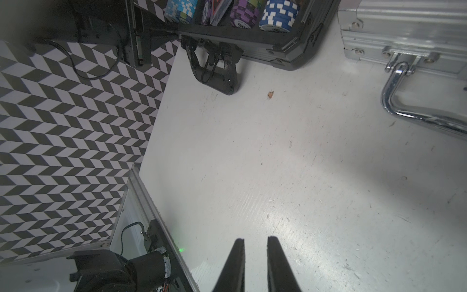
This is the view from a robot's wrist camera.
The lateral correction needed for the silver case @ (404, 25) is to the right.
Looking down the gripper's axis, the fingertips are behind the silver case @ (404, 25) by 2.9 inches.
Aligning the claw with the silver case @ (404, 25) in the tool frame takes 4.2 inches to the right and 4.3 inches up.
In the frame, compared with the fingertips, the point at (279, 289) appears lower.
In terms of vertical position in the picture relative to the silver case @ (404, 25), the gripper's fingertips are further down.
